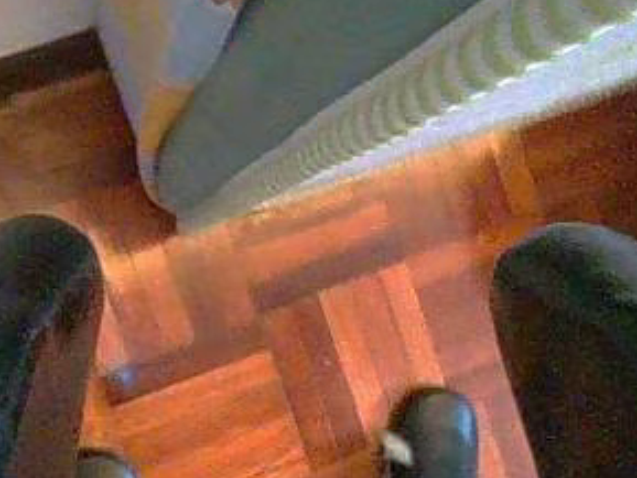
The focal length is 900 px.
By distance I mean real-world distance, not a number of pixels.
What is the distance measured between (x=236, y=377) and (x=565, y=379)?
59.4 cm

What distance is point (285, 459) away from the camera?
67.7cm

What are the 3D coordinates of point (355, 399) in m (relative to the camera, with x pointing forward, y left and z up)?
(0.699, -0.027, -0.124)

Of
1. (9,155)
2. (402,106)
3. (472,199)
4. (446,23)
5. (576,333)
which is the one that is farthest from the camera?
(472,199)

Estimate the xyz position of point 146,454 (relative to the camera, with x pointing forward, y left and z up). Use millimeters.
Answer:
(655, 128, -160)

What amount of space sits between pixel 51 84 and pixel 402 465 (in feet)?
1.268

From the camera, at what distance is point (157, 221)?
26.22 inches

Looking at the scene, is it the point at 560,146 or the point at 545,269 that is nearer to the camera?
the point at 545,269

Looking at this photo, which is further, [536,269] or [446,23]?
[446,23]

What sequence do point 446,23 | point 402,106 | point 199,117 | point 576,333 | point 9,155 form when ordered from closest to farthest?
point 576,333
point 446,23
point 402,106
point 199,117
point 9,155

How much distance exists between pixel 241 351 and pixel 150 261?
9.6 centimetres

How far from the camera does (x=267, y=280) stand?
2.239ft

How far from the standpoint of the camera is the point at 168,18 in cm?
40.9

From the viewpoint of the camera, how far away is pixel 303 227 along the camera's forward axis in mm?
690

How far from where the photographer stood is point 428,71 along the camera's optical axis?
235 millimetres

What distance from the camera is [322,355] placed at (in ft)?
2.265

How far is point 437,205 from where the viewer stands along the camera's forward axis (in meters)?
0.725

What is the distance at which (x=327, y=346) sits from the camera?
69.2cm

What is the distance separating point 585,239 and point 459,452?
609 mm

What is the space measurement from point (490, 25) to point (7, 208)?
0.510 m

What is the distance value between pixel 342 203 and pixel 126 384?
0.704ft

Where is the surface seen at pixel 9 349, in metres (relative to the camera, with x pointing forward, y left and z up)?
(0.071, 0.025, -0.009)

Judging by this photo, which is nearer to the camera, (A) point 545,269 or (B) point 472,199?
(A) point 545,269
